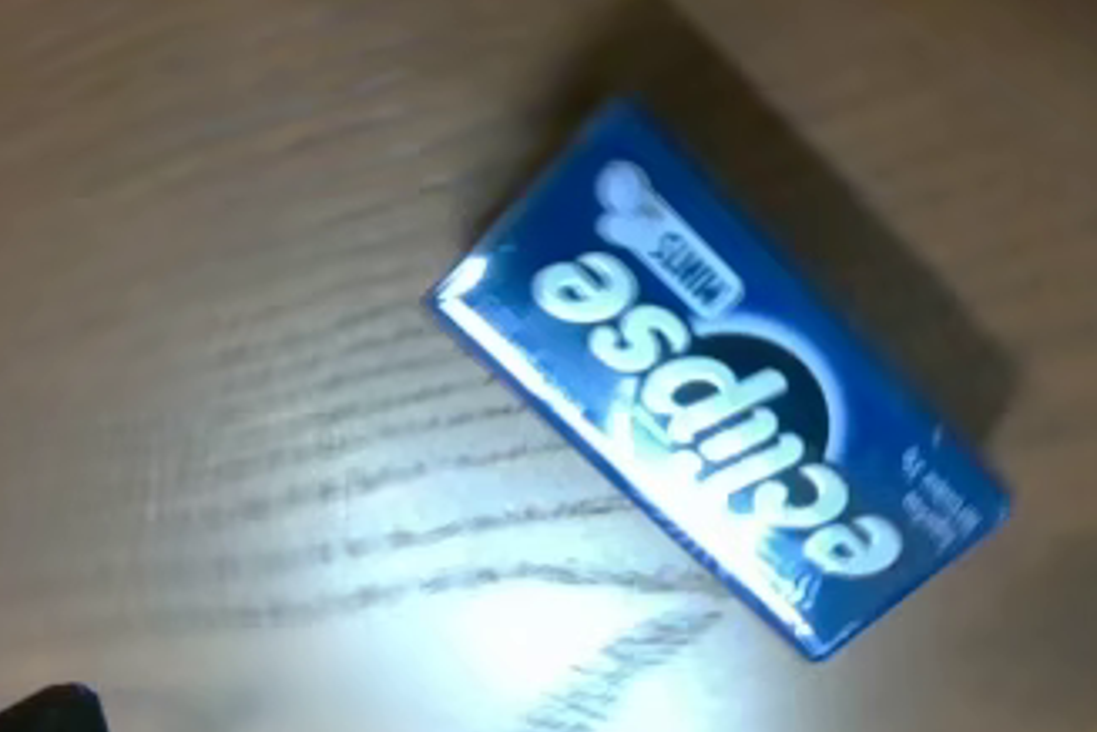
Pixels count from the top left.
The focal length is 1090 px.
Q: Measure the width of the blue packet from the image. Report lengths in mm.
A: 36
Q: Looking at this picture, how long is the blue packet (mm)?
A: 75
